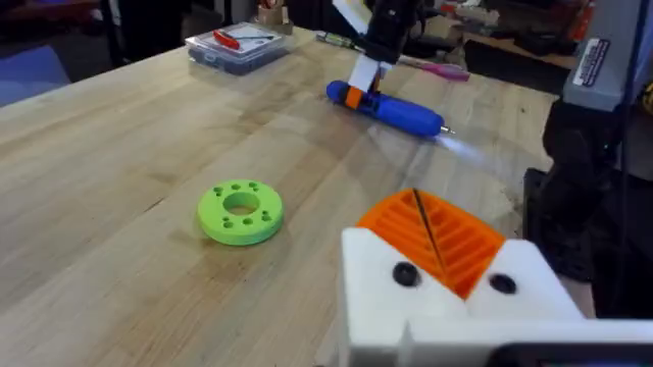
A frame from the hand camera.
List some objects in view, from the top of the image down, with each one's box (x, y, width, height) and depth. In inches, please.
1. clear plastic box: [186, 22, 102, 53]; 28.0 in
2. green round disc: [198, 179, 86, 67]; 16.0 in

